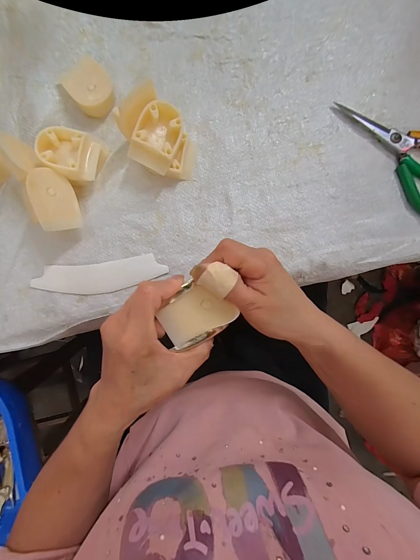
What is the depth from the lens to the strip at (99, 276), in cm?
29.3
